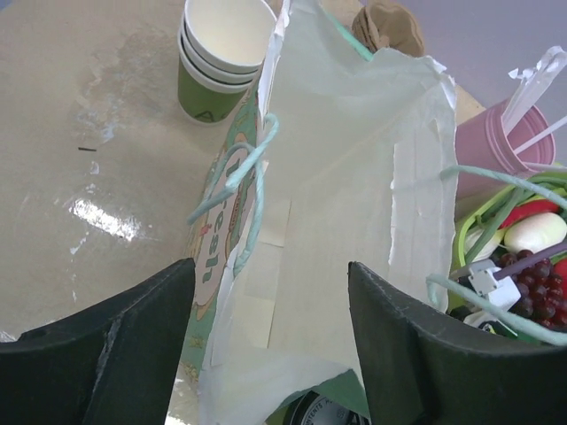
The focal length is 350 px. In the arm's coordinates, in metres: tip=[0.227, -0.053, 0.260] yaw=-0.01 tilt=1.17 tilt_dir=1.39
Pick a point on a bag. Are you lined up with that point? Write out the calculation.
Bag: pixel (359, 152)
Spot straight below the gripper: (189, 300)
Gap right in the picture: about 0.108 m
Gap up in the picture: about 0.117 m
Picture right, in the arm's axes = (cos(yaw), sin(yaw)) = (cos(-0.01), sin(-0.01)) = (1.000, -0.010)
Picture up, in the arm's axes = (-sin(yaw), cos(yaw)) = (0.010, 1.000)
Move = gap right * picture right + gap up * picture up = 0.108 * (1.000, -0.010) + 0.117 * (0.010, 1.000) = (0.109, 0.116) m
Target = tip + move = (0.227, -0.053) + (0.109, 0.116) = (0.336, 0.063) m
Distance to move = sqrt(0.109^2 + 0.116^2) = 0.159 m
Lined up (within 0.02 m)? 0.159 >= 0.02, so no
